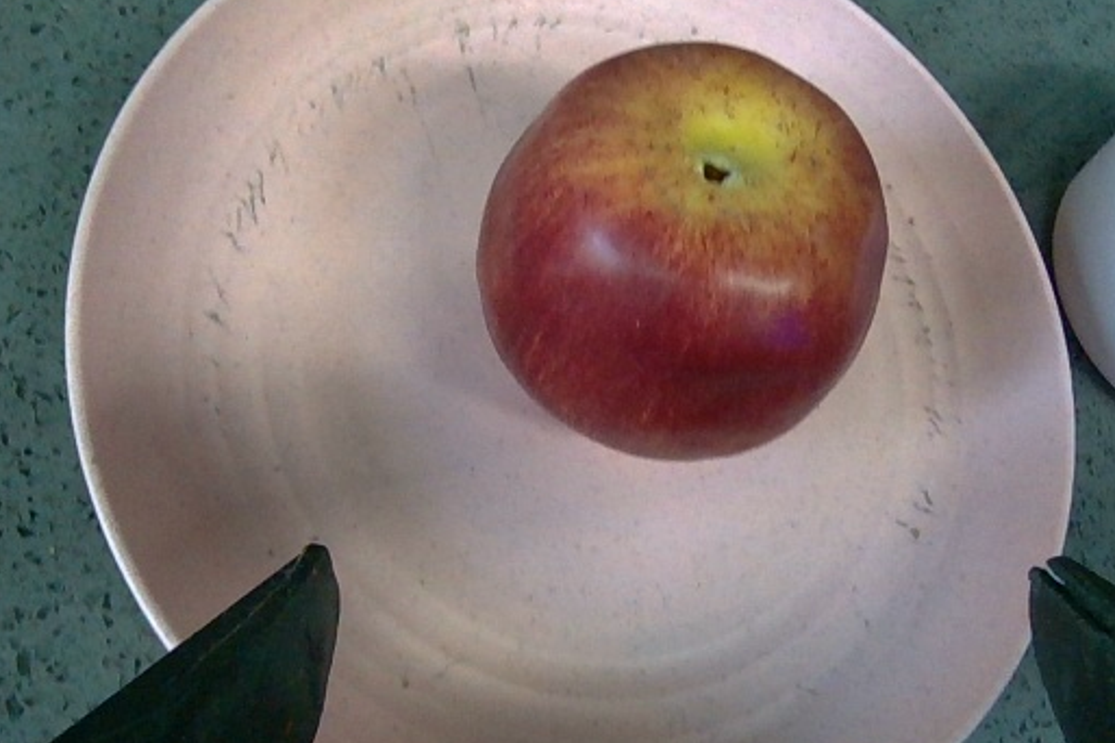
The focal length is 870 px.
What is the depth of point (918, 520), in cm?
21.8
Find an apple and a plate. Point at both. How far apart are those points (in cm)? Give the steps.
Apple: pixel (677, 248), depth ~ 14.2 cm
Plate: pixel (298, 305), depth ~ 19.1 cm
Offset across the image ~ 7.9 cm
Depth offset = 19.1 - 14.2 = 4.9 cm
Straight-line distance = sqrt(offset across the image**2 + depth offset**2) = sqrt(7.9**2 + 4.9**2) = 9.3 cm
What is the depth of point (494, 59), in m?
0.225
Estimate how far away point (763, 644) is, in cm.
19.9
